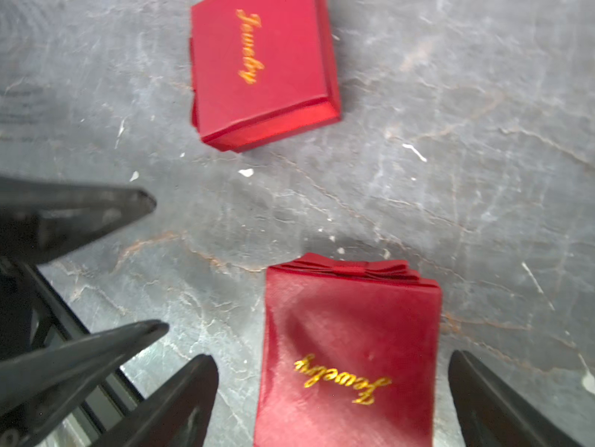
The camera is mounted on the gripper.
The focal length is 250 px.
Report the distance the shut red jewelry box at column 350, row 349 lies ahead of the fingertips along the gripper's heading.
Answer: 14mm
